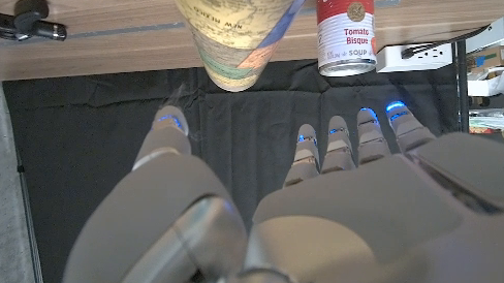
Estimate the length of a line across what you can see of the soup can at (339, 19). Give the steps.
True size ~ 6.0 cm
Edge pixels: (317, 21), (373, 18)
Size in pixels = sqrt((373 - 317)**2 + (21 - 18)**2) = 56 px
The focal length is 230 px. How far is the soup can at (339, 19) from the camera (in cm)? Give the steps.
Distance = focal length * true size / size in pixels = 230 * 6.0 / 56 = 24.6 cm
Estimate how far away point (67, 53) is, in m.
0.500
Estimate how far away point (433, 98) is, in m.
0.645
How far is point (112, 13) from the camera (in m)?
0.335
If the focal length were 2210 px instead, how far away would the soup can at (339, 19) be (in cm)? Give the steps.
Distance = focal length * true size / size in pixels = 2210 * 6.0 / 56 = 236.8 cm
